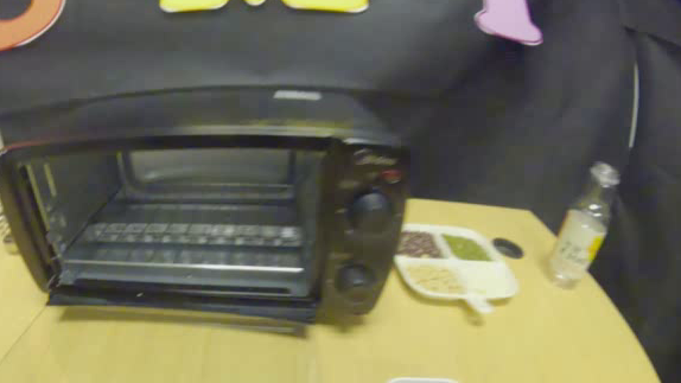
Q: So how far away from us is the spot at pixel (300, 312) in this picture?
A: Close to 0.335m.
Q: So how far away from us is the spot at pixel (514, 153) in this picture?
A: Close to 0.795m.
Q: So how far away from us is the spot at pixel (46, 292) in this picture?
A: Close to 0.288m.
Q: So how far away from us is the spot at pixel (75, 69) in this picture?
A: Close to 0.546m.
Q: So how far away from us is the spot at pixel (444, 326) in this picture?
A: Close to 0.374m.
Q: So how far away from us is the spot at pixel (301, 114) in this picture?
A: Close to 0.357m.
